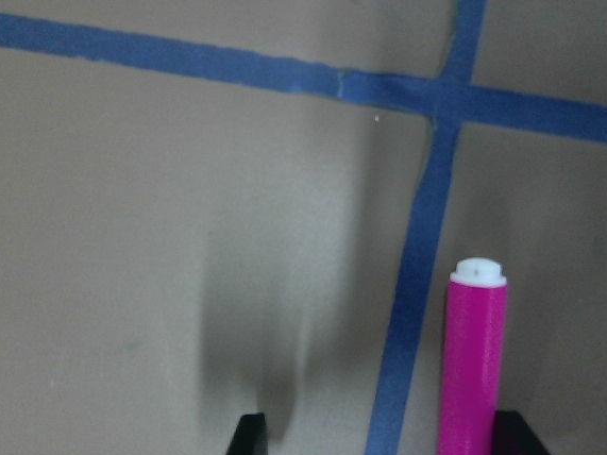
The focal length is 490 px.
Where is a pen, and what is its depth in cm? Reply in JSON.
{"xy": [477, 286], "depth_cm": 13.6}
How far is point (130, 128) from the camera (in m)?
0.150
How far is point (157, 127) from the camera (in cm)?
14.9
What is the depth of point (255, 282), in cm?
15.2
